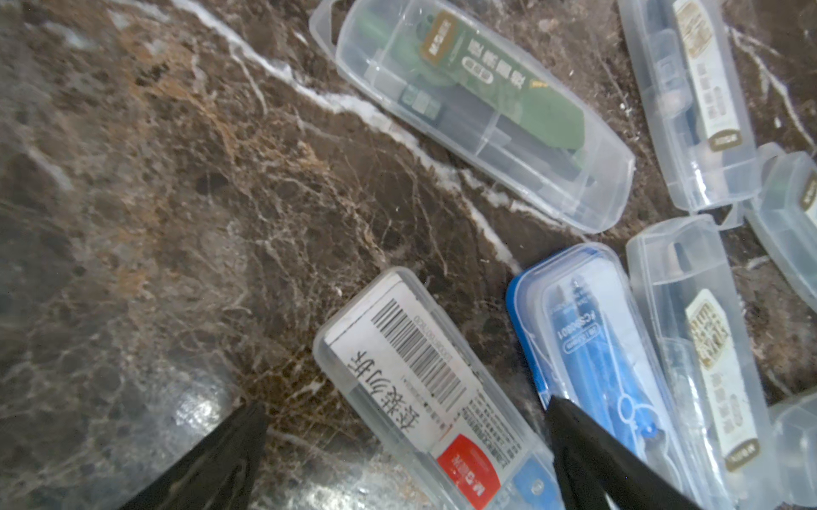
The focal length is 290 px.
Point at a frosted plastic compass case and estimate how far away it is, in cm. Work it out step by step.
Location: (441, 71)
Edges: (446, 146), (513, 44)
Span in pixels = √((513 - 446)² + (146 - 44)²) = 122 px
Real span ≈ 4.5 cm
Depth = focal length · real span / span in pixels = 290 · 4.5 / 122 = 10.7 cm
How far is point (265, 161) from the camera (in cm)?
10.4
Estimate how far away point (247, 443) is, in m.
0.085
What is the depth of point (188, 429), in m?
0.093
